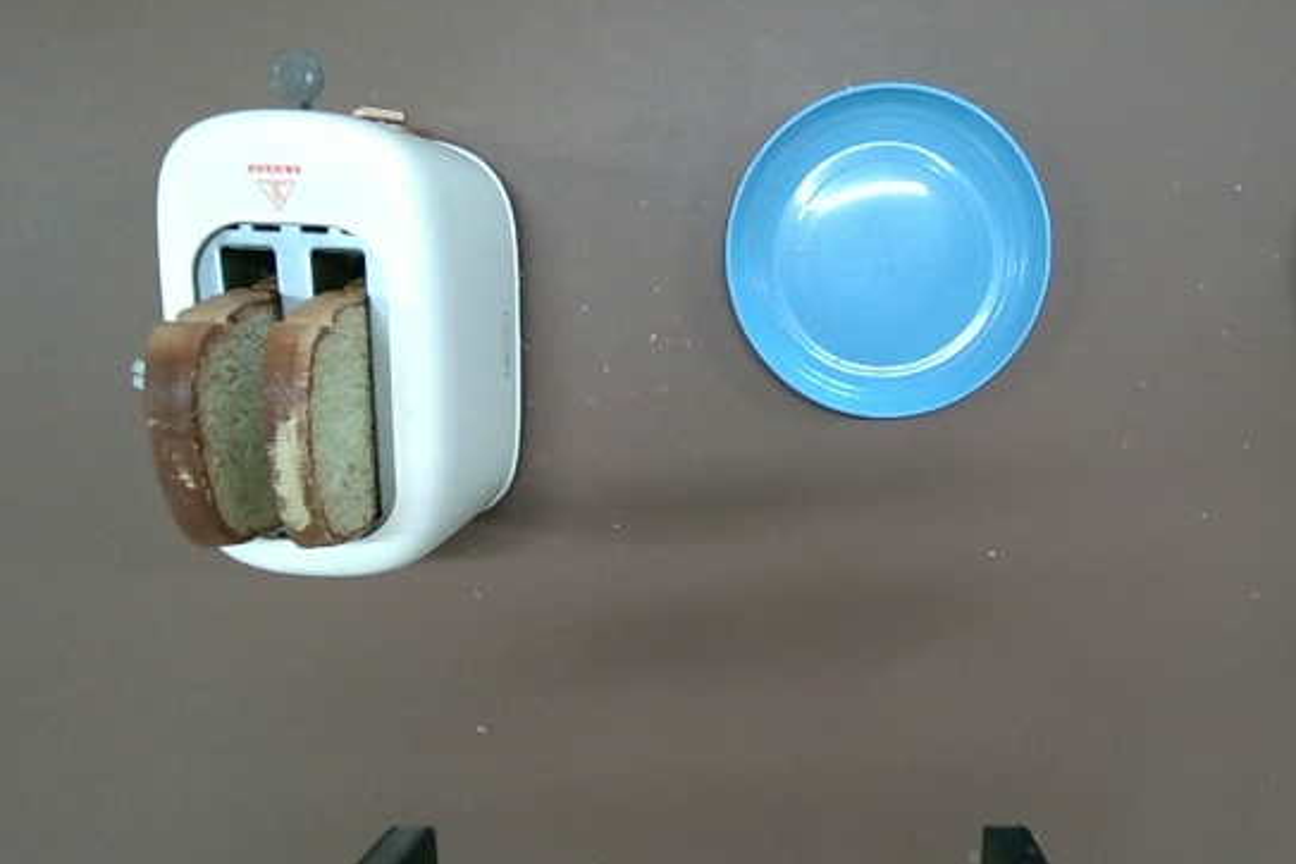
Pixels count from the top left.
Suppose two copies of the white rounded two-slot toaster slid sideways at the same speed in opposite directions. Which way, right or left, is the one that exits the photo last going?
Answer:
Right
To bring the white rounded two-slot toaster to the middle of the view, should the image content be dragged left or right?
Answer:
Right
